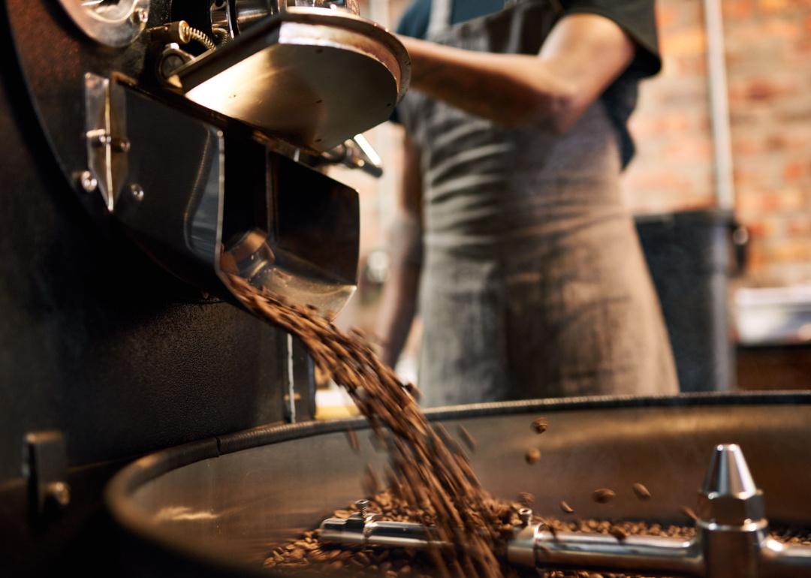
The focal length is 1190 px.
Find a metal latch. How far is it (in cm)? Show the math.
Location: (46, 474)
Edges: (43, 431), (48, 516)
Span in pixels = sqrt((48 - 43)^2 + (516 - 431)^2) = 85 px
Physical span ≈ 6.6 cm
Depth = focal length * physical span / span in pixels = 1190 * 6.6 / 85 = 92.4 cm
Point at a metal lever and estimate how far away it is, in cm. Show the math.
Location: (356, 155)
Edges: (322, 153), (382, 163)
Span in pixels = sqrt((382 - 322)^2 + (163 - 153)^2) = 61 px
Physical span ≈ 6.7 cm
Depth = focal length * physical span / span in pixels = 1190 * 6.7 / 61 = 130.7 cm
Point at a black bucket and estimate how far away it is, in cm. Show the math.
Location: (696, 290)
Edges: (686, 212), (707, 391)
Span in pixels = sqrt((707 - 686)^2 + (391 - 212)^2) = 180 px
Physical span ≈ 37.3 cm
Depth = focal length * physical span / span in pixels = 1190 * 37.3 / 180 = 246.6 cm
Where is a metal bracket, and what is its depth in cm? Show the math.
Location: (105, 135)
Edges: (100, 77), (112, 210)
Span in pixels = sqrt((112 - 100)^2 + (210 - 77)^2) = 134 px
Physical span ≈ 10.9 cm
Depth = focal length * physical span / span in pixels = 1190 * 10.9 / 134 = 96.8 cm
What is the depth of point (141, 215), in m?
0.976
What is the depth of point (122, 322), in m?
1.007
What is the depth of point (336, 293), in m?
1.162
